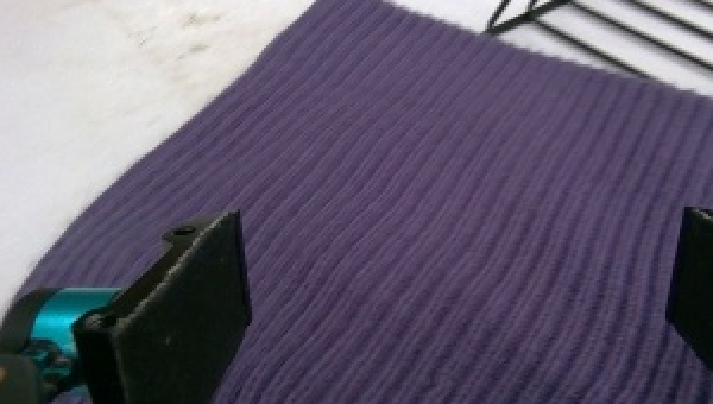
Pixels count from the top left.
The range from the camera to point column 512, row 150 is 18.7 centimetres.
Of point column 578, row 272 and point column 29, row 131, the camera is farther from point column 29, row 131.
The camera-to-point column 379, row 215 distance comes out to 17.1 centimetres.
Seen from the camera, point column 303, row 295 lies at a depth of 14.7 centimetres.
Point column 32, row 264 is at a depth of 18.2 centimetres.
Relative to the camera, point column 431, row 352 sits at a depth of 12.4 centimetres.
